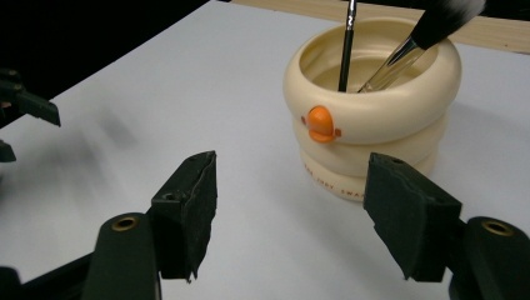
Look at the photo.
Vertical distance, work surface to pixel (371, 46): 3.0 inches
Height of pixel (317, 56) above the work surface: 3.2 inches
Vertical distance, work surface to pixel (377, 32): 3.5 inches
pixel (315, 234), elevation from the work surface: 0.0 inches
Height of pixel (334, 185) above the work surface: 0.9 inches
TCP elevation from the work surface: 4.2 inches
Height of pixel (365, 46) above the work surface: 3.1 inches
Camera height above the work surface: 7.7 inches
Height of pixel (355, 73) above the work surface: 2.2 inches
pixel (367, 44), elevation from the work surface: 3.1 inches
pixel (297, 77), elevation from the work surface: 3.9 inches
